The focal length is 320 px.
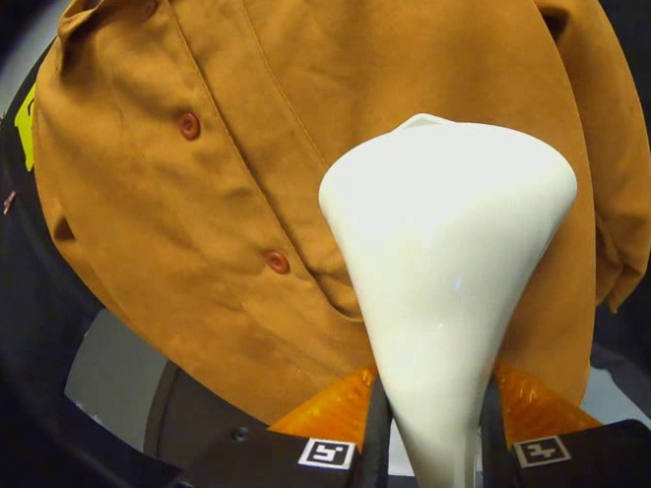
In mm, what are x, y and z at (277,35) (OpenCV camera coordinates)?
(-35, -114, 128)

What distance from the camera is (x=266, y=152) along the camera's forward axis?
0.160 metres

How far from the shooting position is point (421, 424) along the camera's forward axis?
0.105 metres

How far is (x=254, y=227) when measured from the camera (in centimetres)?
18.3

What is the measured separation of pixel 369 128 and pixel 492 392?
0.472 ft

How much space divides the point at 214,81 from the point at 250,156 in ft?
0.177

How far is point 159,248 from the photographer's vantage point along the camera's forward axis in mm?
216

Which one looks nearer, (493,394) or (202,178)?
(493,394)

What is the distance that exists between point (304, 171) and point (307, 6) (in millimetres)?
99

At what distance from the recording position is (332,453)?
7.1cm

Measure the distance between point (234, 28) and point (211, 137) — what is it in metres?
0.069

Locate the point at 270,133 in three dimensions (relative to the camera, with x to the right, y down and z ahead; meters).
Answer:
(-0.031, -0.062, 0.154)

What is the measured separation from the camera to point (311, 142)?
0.499 feet

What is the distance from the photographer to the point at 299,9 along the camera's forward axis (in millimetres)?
119

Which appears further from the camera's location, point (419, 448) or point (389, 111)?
point (389, 111)

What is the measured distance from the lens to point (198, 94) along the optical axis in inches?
5.89

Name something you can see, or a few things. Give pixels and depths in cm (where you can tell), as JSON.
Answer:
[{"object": "white cone-shaped garment steamer", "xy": [443, 256]}, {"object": "brown button-front shirt", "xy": [311, 109], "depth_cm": 14.5}]

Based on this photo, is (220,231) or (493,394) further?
(220,231)
